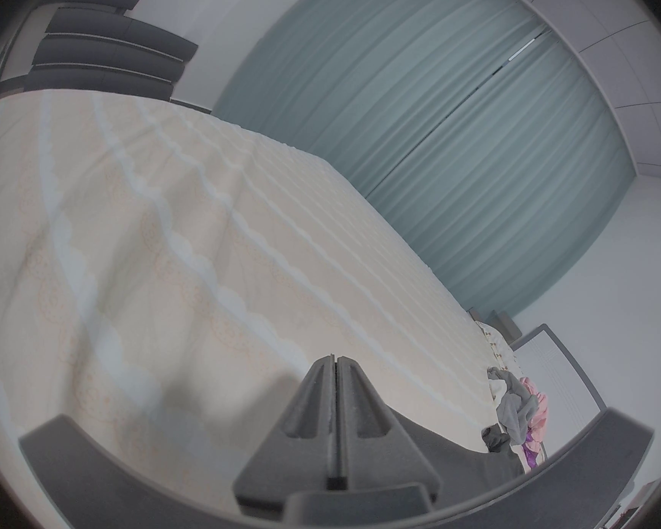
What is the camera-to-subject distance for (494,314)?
4.726 ft

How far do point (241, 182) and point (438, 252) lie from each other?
147.5 centimetres

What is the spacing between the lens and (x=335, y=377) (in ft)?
0.26

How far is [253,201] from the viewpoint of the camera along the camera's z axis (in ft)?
0.78

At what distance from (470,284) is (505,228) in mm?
526

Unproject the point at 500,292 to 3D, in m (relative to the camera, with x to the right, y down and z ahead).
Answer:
(1.455, 0.251, 1.351)

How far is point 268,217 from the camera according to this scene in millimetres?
237

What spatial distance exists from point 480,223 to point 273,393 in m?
1.64

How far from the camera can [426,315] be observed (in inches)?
16.96

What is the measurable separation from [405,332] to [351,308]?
0.12m

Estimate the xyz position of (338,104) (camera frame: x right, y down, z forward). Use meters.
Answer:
(0.049, -1.195, 1.223)

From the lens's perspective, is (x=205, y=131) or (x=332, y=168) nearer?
(x=205, y=131)

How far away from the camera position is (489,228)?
1.21 m

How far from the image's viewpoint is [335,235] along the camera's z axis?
35.4 cm

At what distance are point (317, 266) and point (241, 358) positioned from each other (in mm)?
151

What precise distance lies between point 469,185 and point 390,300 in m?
1.37

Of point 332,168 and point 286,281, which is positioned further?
point 332,168

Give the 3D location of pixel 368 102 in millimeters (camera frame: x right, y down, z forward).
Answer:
(266, -1176, 1163)

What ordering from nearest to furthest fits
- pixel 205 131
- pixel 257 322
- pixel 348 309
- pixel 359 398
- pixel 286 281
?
pixel 359 398 < pixel 257 322 < pixel 286 281 < pixel 348 309 < pixel 205 131

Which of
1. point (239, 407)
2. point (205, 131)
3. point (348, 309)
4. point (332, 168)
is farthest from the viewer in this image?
point (332, 168)

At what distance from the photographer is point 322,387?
0.07m

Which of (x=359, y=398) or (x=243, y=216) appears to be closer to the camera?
(x=359, y=398)

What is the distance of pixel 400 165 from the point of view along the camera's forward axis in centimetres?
125.3
